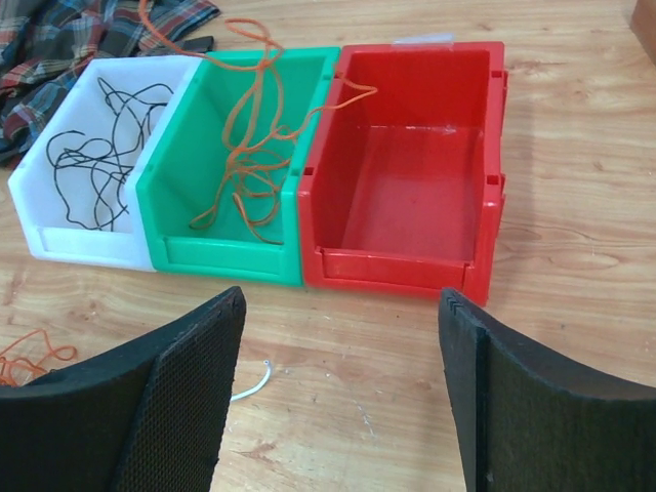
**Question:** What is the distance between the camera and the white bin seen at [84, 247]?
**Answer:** Depth: 35.9 centimeters.

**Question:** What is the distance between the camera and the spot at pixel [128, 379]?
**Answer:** Depth: 7.7 centimeters.

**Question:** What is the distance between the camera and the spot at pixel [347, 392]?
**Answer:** Depth: 28.7 centimeters.

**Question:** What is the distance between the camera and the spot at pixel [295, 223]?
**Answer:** Depth: 28.5 centimeters.

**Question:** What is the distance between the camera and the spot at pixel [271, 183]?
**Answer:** Depth: 38.3 centimeters.

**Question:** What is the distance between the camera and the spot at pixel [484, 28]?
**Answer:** Depth: 42.4 centimeters.

